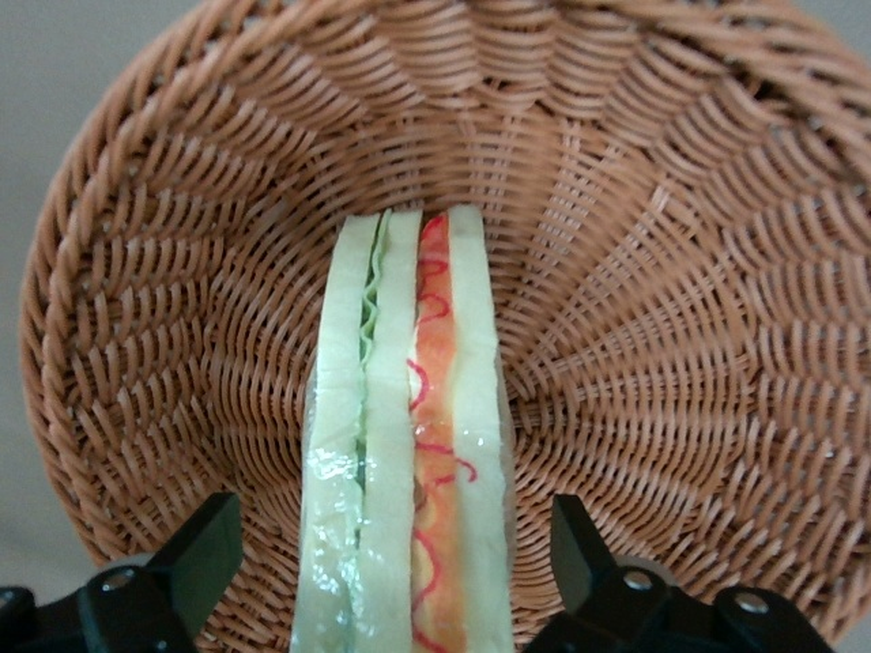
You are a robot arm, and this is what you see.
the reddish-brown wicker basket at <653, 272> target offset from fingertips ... Right 9.0 centimeters, up 6.9 centimeters and forward 3.7 centimeters.
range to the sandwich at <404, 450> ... 13.3 centimeters.
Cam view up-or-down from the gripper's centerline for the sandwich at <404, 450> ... Up.
